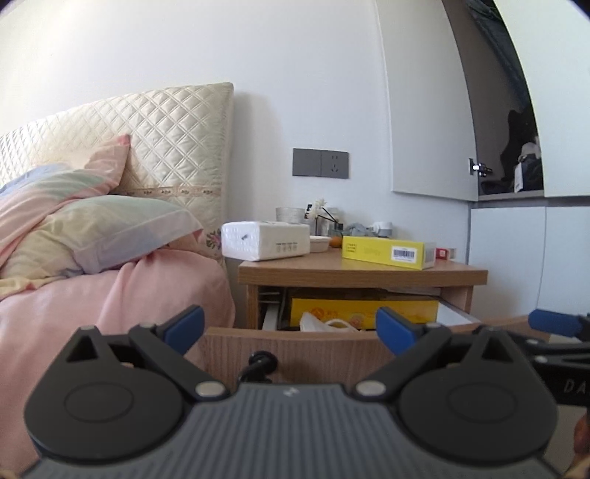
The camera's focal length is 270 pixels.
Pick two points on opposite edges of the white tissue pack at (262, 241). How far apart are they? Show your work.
True size ≈ 15.6 cm
Opposite edges: (221, 241), (309, 241)
Size in pixels = 309 − 221 = 88 px
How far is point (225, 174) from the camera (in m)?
0.703
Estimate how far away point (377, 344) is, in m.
0.204
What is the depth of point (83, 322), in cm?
18.1
